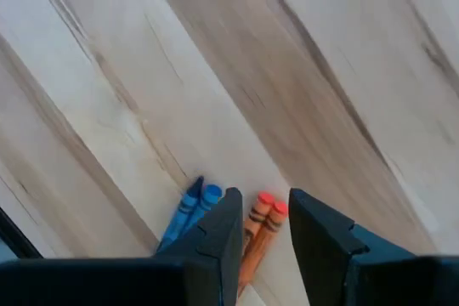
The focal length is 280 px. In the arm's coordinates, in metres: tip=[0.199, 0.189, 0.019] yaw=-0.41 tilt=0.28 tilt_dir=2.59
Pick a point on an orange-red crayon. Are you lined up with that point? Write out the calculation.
Orange-red crayon: pixel (257, 247)
Where the gripper would land: (281, 172)
Error right in the picture ≈ -0.009 m
Error up in the picture ≈ -0.040 m
Picture right, in the arm's axes = (cos(yaw), sin(yaw)) = (cos(-0.41), sin(-0.41)) = (0.917, -0.399)
Picture up, in the arm's axes = (-sin(yaw), cos(yaw)) = (0.399, 0.917)
Move = error right · picture right + error up · picture up = -0.009 · (0.917, -0.399) + (-0.040) · (0.399, 0.917) = (-0.024, -0.033) m
New position = tip + move = (0.199, 0.189) + (-0.024, -0.033) = (0.175, 0.156) m
Length of the move = √((-0.024)² + (-0.033)²) = 0.041 m
Lined up (within 0.02 m)? 0.041 ≥ 0.02, so no
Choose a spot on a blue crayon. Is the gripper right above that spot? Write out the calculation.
Blue crayon: pixel (189, 201)
Where the gripper would land: (281, 172)
Error right in the picture ≈ -0.046 m
Error up in the picture ≈ -0.018 m
Picture right, in the arm's axes = (cos(yaw), sin(yaw)) = (cos(-0.41), sin(-0.41)) = (0.917, -0.399)
Picture up, in the arm's axes = (-sin(yaw), cos(yaw)) = (0.399, 0.917)
Move = error right · picture right + error up · picture up = -0.046 · (0.917, -0.399) + (-0.018) · (0.399, 0.917) = (-0.049, 0.002) m
New position = tip + move = (0.199, 0.189) + (-0.049, 0.002) = (0.150, 0.191) m
Length of the move = √((-0.049)² + 0.002²) = 0.049 m
Lined up (within 0.02 m)? 0.049 ≥ 0.02, so no
